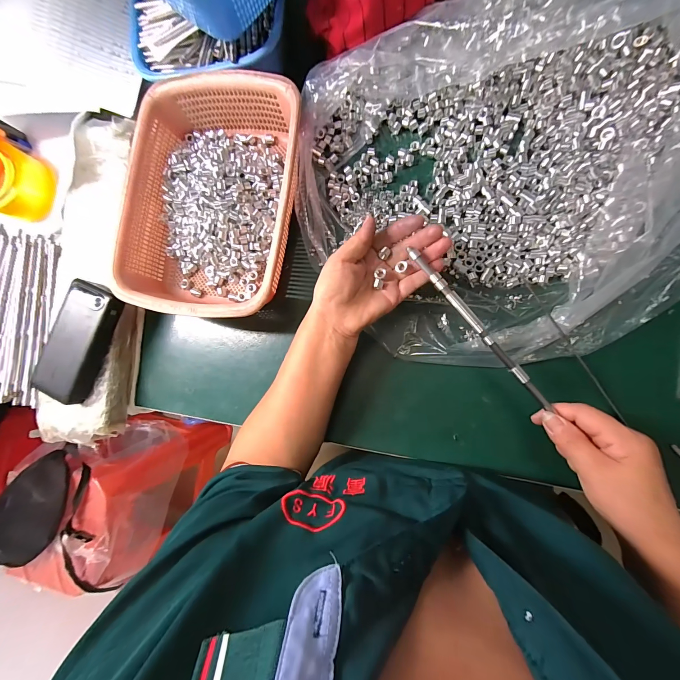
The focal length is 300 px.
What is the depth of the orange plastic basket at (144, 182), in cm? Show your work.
Endpoints: (206, 73), (206, 318)
Actual size ≈ 31.2 cm
Apparent size = 318 - 73 = 245 px
Distance from the camera = focal length × actual size / apparent size = 300 × 31.2 / 245 = 38.2 cm
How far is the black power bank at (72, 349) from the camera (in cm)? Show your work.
Endpoints: (101, 286), (53, 399)
Actual size ≈ 16.3 cm
Apparent size = √((101 - 53)² + (399 - 286)²) = 123 px
Distance from the camera = focal length × actual size / apparent size = 300 × 16.3 / 123 = 39.8 cm
